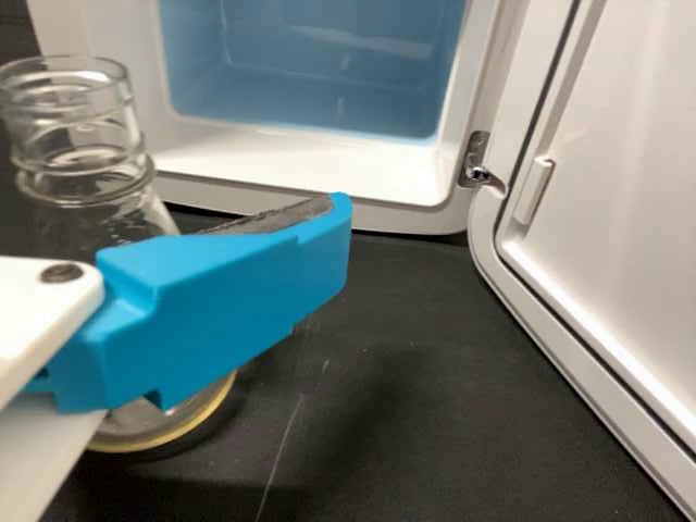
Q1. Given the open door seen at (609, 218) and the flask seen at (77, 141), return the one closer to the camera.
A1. flask

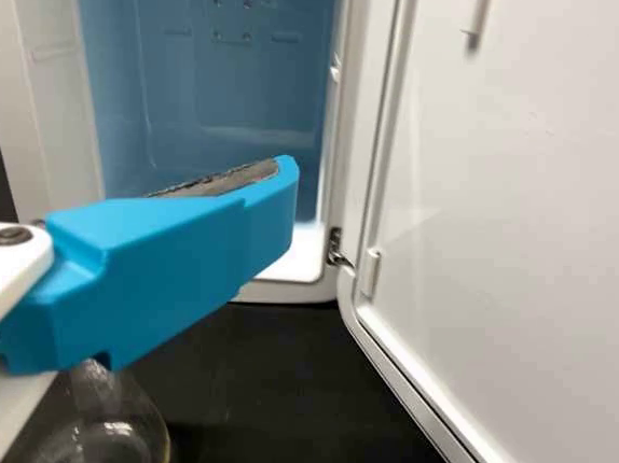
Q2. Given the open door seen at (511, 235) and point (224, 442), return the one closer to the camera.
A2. open door seen at (511, 235)

